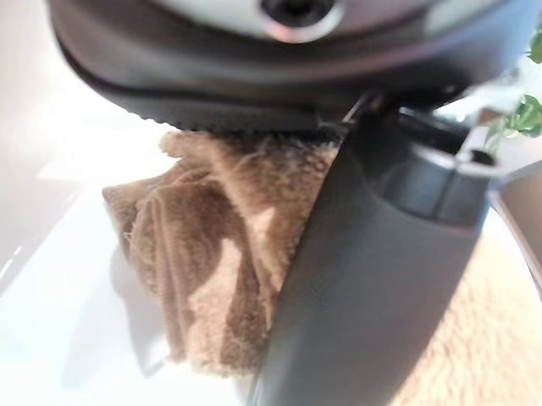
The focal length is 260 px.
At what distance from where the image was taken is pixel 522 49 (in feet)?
0.139

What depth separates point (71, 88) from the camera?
0.115m

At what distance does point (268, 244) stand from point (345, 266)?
21mm

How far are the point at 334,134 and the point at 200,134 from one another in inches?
1.49

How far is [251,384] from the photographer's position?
6.9 centimetres

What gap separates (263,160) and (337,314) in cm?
4.3

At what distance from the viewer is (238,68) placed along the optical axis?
0.047 metres

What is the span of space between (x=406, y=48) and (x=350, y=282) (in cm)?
4.3

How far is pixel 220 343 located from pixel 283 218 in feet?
0.124

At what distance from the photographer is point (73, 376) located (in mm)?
103

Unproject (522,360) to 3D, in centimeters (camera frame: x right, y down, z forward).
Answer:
(6.3, 3.9, 6.6)

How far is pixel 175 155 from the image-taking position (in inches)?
3.28

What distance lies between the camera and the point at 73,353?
105 mm

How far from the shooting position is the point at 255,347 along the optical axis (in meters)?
0.070

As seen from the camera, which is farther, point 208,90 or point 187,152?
point 187,152

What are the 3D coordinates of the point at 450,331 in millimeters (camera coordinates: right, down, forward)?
(43, 30, 65)

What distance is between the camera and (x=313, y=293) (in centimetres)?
5.6

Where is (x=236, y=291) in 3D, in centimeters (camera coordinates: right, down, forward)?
(-1.3, 2.2, 7.1)

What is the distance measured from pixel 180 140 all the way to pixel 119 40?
0.110ft

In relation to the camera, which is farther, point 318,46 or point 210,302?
point 210,302

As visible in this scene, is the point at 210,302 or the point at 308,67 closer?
the point at 308,67
